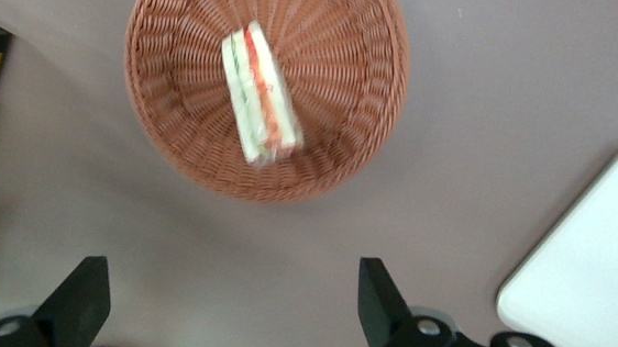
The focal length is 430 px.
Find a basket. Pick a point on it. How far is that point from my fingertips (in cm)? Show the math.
Where the fingertips would meet: at (237, 262), depth ~ 16.3 cm
Basket: at (354, 21), depth ~ 45.4 cm
Forward = object depth - fingertip depth = 45.4 - 16.3 = 29.1 cm
Right of the fingertips ~ 10.3 cm
Down from the fingertips ~ -16.5 cm
Distance = sqrt(forward**2 + right**2 + down**2) = sqrt(29.1**2 + 10.3**2 + (-16.5)**2) = 35.0 cm
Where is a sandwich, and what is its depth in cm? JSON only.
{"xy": [261, 98], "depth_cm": 40.5}
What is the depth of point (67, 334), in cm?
11.7
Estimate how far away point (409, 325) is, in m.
0.10
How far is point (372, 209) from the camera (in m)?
0.52
